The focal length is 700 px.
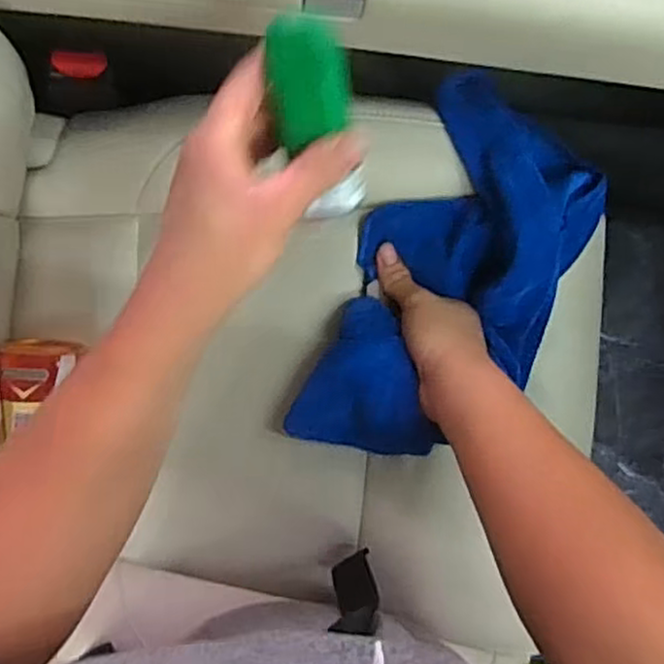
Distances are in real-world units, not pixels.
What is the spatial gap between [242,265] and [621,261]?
65.4 centimetres

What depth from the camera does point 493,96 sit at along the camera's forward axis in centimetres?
52.5

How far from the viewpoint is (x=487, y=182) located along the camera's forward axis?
20.51 inches

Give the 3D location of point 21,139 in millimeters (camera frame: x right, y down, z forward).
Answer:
(-231, -144, 525)

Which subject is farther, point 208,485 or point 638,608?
point 208,485

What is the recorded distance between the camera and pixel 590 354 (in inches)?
23.26

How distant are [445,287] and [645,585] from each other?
0.881ft

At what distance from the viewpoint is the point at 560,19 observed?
1.302ft

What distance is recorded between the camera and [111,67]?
537 mm

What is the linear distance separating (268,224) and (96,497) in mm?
170

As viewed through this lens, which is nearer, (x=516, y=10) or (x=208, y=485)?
(x=516, y=10)

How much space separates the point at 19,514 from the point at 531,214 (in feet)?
1.223

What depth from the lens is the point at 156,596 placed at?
618 mm

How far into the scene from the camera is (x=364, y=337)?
0.529 m

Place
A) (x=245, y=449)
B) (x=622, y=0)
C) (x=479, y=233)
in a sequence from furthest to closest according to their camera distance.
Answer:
(x=245, y=449) → (x=479, y=233) → (x=622, y=0)

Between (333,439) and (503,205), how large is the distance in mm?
221

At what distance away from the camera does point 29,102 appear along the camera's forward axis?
512 mm

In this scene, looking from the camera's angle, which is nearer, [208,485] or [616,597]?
[616,597]

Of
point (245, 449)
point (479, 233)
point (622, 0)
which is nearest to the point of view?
point (622, 0)

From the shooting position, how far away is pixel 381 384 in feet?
1.725

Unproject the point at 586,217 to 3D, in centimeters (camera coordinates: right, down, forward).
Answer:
(19.5, -8.7, 53.9)

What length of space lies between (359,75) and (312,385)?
250mm

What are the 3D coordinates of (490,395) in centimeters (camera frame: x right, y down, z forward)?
(10.1, 4.0, 44.8)
